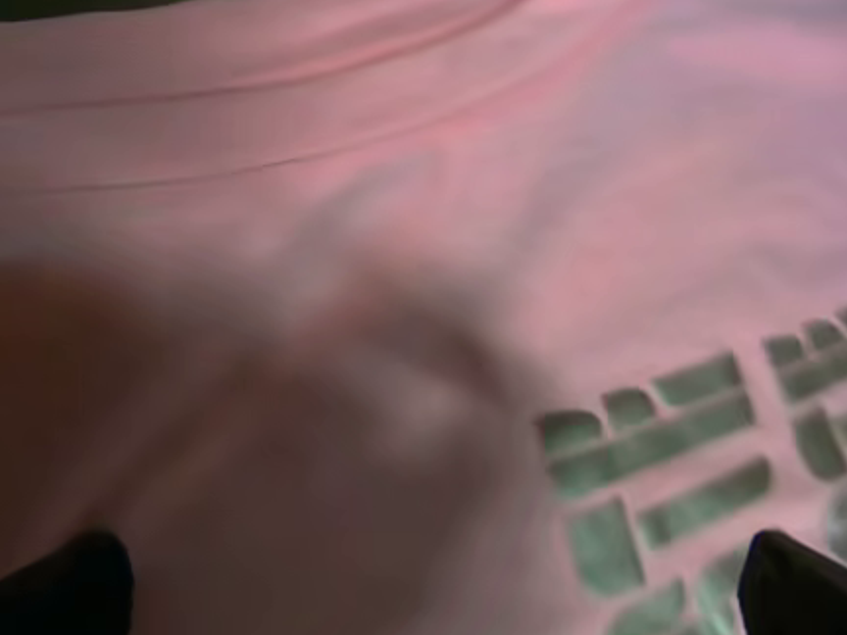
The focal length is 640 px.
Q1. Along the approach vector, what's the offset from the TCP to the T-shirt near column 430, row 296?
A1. About 52 millimetres.

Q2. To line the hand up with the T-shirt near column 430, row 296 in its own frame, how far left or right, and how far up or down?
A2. Right 2 millimetres, then up 22 millimetres.

